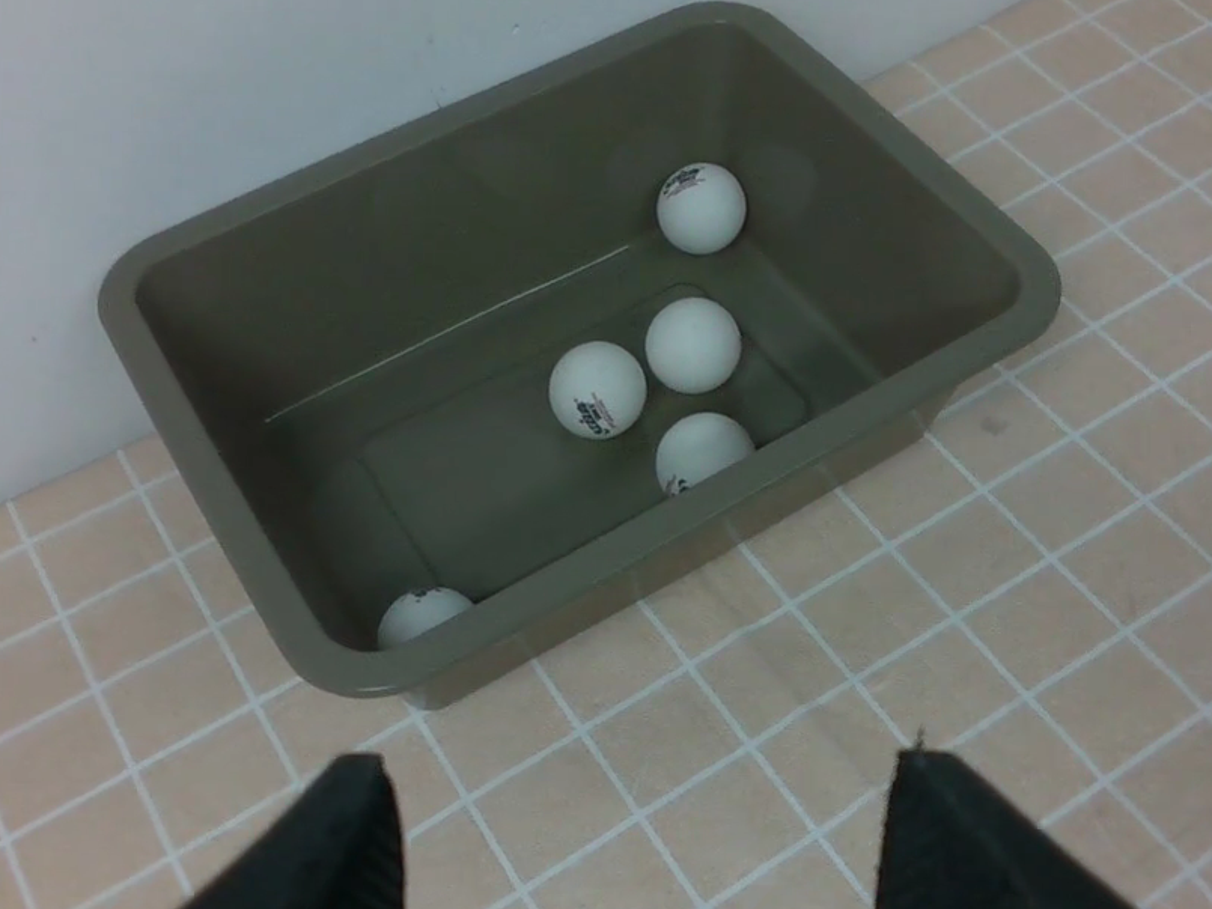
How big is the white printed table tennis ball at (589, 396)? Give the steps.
Real size ≈ 3.9 cm
Edge pixels: (563, 424), (631, 355)
Apparent size = √((631 - 563)² + (424 - 355)²) = 97 px
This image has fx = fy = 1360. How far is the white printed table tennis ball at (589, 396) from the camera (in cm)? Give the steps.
Distance from the camera = focal length · real size / apparent size = 1360 · 3.9 / 97 = 54.7 cm
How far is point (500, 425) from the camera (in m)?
0.578
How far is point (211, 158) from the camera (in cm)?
51.7
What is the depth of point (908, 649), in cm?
51.1
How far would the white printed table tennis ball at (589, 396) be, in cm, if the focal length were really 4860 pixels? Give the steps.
Distance from the camera = focal length · real size / apparent size = 4860 · 3.9 / 97 = 195.4 cm
